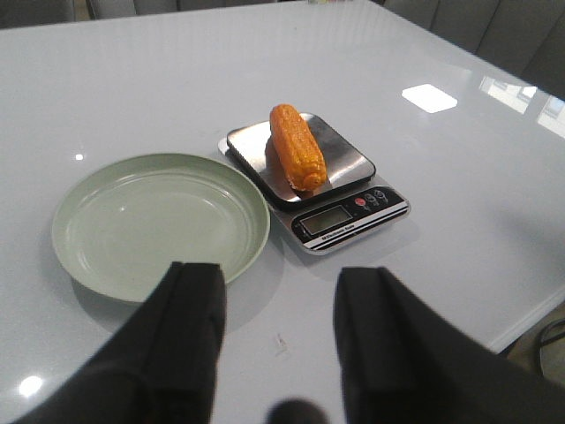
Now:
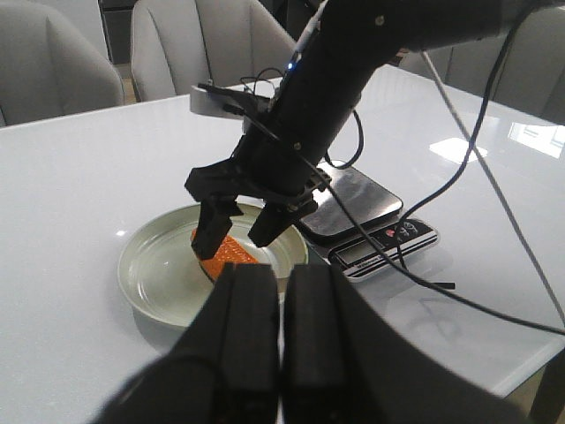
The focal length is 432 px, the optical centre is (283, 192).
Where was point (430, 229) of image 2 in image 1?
[401, 199]
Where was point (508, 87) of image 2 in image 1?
[492, 39]
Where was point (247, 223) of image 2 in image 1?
[206, 180]
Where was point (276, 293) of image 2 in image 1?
on the gripper
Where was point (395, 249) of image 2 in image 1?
[364, 220]
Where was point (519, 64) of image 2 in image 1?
[506, 16]
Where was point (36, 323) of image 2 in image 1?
out of view
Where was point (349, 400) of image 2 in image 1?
on the gripper
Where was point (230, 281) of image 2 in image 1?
on the gripper
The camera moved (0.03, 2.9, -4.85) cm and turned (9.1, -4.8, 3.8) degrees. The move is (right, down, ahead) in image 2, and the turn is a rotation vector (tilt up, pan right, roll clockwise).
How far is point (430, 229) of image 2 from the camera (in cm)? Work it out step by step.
In image 1: (401, 199)
Lens distortion: small
With the camera's turn undone = (401, 199) rotated by (-9.1, 4.8, -3.8) degrees = (445, 260)
Shift in y = 260 - 229 = 31 px
Pixels from centre = 260 - 192 = 68 px
Depth = (focal length * move down - pixels from centre * move ahead) / shift = (432 * 2.9 - 68 * (-4.85)) / 31 = (1252.8 - (-329.8)) / 31 = 1582.6 / 31 = 51.1 cm
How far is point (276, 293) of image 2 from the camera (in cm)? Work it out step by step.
In image 1: it moves with the camera, so can't triangulate
Estimated depth: about 9.7 cm
